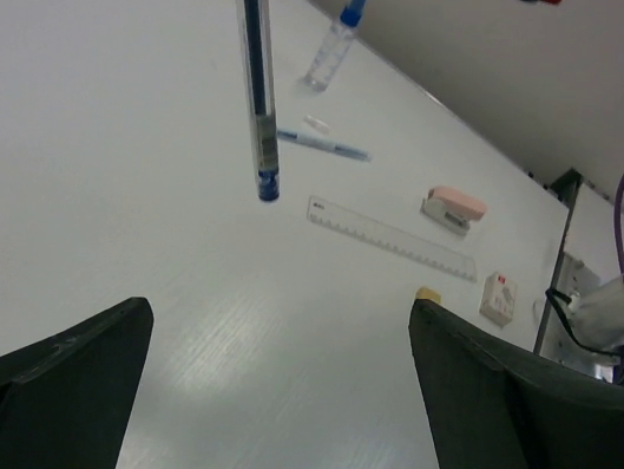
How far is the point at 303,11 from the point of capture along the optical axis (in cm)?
71.6

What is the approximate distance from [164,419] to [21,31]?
40.8 centimetres

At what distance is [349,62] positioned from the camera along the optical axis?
0.683 meters

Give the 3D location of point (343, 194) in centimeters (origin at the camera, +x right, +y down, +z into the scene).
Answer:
(3.4, -4.3, 51.0)

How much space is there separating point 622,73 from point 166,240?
66.9 cm

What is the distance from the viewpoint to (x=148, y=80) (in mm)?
487

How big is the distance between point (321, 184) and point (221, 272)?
16.8 cm

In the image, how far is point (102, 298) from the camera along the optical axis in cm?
33.3

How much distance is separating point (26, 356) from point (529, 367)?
102 mm

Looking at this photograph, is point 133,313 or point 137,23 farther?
point 137,23

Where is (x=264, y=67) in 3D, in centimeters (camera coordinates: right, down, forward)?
(-1.5, -5.2, 14.7)

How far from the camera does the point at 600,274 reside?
63.1 centimetres

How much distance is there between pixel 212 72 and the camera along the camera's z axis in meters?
0.538

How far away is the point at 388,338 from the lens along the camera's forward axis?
1.388 ft

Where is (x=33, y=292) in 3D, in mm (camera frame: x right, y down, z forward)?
(-197, 41, 315)

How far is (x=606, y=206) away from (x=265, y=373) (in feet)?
2.174

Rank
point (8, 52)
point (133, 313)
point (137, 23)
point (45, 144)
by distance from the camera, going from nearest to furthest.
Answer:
point (133, 313) < point (45, 144) < point (8, 52) < point (137, 23)

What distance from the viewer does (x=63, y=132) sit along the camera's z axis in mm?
404

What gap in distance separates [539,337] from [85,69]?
1.829 feet

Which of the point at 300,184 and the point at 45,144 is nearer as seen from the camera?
the point at 45,144

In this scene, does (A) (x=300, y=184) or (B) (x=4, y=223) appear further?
(A) (x=300, y=184)

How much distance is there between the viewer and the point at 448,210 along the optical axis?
1.797 feet

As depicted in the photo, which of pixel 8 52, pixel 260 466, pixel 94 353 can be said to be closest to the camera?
pixel 94 353
